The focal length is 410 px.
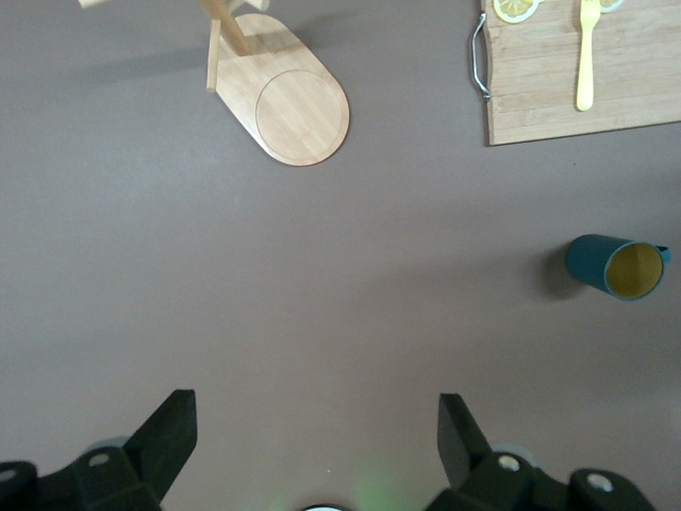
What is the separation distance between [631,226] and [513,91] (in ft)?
0.934

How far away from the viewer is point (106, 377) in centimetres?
63.3

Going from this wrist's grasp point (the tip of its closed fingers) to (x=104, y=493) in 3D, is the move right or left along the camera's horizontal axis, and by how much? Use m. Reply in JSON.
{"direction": "left", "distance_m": 0.044}

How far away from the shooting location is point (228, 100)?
562 mm

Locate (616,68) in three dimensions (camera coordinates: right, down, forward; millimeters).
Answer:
(381, -267, 571)

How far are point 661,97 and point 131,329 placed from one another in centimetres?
84.5

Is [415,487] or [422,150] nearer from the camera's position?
[422,150]

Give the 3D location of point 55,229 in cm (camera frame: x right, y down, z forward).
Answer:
(-41.4, -4.4, 58.8)

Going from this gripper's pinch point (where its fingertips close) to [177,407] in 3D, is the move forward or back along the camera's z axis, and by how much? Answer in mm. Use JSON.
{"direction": "back", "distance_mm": 27}

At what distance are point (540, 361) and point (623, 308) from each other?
15.7cm

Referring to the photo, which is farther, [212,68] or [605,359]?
[605,359]

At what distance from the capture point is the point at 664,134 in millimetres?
609

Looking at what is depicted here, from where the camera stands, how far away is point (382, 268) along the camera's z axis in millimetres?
624

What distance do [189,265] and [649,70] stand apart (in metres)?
0.712

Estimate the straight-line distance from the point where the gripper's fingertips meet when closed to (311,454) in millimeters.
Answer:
572

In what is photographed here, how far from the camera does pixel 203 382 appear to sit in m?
0.642

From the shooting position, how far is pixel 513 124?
0.578m

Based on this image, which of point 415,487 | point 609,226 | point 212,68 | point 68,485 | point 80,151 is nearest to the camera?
point 68,485

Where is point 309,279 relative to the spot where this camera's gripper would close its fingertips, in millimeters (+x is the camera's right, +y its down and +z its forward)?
(-42, -33, 457)

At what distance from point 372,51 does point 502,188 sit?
0.271m

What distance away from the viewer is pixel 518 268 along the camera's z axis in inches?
24.99

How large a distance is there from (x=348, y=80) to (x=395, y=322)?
360 millimetres

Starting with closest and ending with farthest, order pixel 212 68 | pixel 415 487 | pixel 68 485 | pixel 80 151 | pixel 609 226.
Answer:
pixel 68 485
pixel 212 68
pixel 80 151
pixel 609 226
pixel 415 487

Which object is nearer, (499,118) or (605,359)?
(499,118)

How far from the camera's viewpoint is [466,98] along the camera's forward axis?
0.585 metres

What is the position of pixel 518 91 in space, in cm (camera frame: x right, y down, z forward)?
(24.3, -23.5, 57.0)

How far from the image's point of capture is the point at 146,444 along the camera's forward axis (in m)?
0.116
